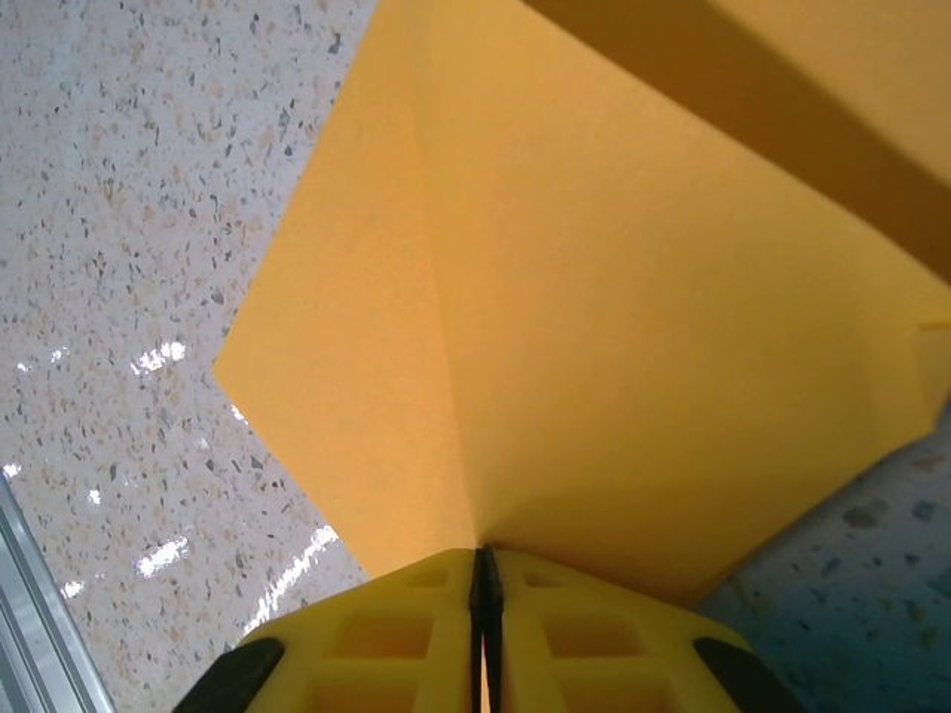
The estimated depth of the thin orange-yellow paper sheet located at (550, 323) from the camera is 8 centimetres.
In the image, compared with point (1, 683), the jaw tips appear higher.
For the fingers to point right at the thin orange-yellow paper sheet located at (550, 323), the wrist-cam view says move up.
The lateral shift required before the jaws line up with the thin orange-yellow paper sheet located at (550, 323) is 1 centimetre right.
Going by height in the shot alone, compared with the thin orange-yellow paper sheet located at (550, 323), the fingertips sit lower.
